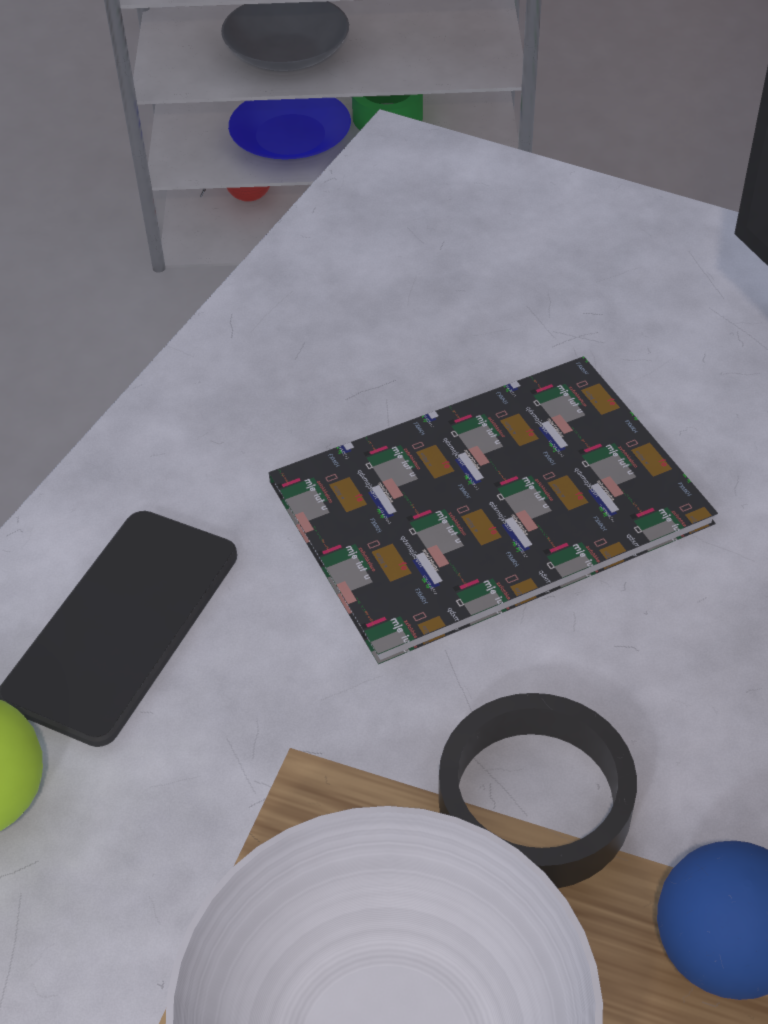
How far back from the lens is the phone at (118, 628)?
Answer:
In camera coordinates, the phone at (118, 628) has a depth of 78.1 centimetres.
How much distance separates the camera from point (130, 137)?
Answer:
The camera is separated from point (130, 137) by 204.1 centimetres.
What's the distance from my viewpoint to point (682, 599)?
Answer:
The camera sees point (682, 599) at a depth of 79.6 centimetres.
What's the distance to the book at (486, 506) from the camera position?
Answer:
The camera depth at the book at (486, 506) is 82.9 centimetres.
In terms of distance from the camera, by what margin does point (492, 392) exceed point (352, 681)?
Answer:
The front-to-back separation from point (352, 681) back to point (492, 392) is 12.4 centimetres.
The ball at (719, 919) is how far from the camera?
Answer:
Along the camera's viewing axis, the ball at (719, 919) is 61.0 centimetres out.
